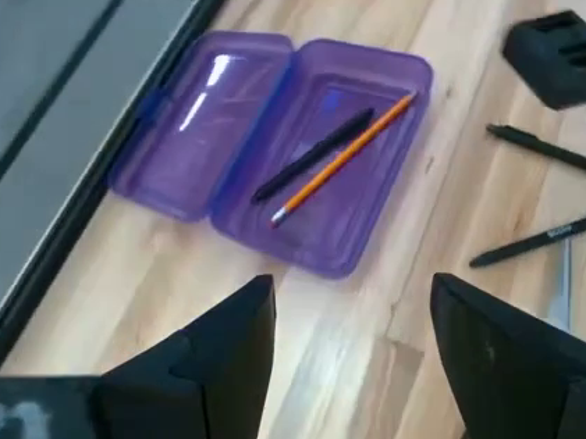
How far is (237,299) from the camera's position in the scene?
9.2 centimetres

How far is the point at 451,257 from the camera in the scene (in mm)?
358

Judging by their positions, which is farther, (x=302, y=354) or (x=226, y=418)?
(x=302, y=354)

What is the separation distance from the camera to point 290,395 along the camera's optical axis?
13.93 inches

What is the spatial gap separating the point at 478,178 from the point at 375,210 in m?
0.09

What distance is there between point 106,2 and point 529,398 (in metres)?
2.39

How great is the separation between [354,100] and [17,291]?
37.6 cm

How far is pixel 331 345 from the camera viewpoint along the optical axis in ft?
1.18

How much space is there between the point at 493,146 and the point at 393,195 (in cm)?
9.7

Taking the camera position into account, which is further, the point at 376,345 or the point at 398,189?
the point at 398,189

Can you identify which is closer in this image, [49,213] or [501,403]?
[501,403]

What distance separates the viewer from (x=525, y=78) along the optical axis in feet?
0.73

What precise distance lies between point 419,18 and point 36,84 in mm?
1962

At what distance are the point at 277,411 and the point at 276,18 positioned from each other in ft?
1.37

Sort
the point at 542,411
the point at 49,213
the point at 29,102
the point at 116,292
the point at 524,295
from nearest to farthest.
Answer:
1. the point at 542,411
2. the point at 524,295
3. the point at 116,292
4. the point at 49,213
5. the point at 29,102

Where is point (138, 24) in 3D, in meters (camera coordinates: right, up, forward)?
(-0.652, 0.829, 1.931)

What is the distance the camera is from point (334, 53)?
1.452ft

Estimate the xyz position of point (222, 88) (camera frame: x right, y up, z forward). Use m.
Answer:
(-0.077, 0.143, 0.495)

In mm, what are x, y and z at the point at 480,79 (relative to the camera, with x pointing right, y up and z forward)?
(177, 132, 414)

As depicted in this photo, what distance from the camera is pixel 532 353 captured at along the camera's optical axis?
65 millimetres

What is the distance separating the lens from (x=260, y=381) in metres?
0.09

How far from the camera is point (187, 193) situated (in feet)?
1.48

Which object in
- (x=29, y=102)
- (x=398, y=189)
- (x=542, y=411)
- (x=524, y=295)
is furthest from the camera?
(x=29, y=102)
